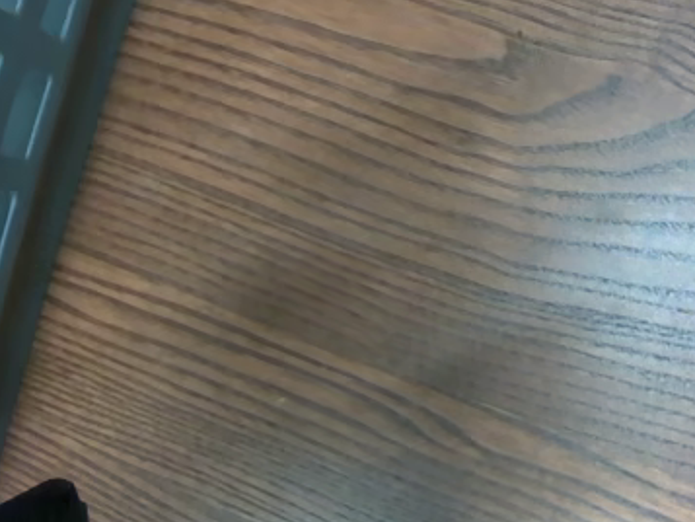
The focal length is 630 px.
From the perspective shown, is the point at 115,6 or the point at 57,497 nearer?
the point at 57,497

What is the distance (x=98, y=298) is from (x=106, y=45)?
0.091 metres

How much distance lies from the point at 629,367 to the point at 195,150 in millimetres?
171

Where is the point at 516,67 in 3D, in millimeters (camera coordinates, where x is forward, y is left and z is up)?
(213, -58, 65)

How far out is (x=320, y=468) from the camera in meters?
0.227

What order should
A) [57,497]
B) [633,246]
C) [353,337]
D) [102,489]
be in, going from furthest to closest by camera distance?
[102,489] > [353,337] > [633,246] > [57,497]

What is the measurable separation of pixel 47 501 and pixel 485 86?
0.179 metres

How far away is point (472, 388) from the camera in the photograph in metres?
0.215

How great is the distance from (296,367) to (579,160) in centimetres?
12.2

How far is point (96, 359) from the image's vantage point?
0.245 meters

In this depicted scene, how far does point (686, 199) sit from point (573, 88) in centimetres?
5.3

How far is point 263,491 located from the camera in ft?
0.759

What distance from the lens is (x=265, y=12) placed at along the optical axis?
232 mm

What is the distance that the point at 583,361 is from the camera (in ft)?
0.680

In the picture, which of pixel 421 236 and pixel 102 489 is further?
pixel 102 489

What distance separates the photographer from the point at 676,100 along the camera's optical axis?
0.661 ft

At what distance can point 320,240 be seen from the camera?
22.7 cm

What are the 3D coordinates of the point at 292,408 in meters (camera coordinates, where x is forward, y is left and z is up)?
(0.229, 0.019, -0.053)

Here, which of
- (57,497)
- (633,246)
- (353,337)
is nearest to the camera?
(57,497)

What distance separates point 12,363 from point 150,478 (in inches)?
2.59

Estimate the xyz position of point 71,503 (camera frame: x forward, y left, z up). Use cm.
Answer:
(9.6, 4.1, -3.6)

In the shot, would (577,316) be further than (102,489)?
No

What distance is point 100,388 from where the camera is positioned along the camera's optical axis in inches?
9.64
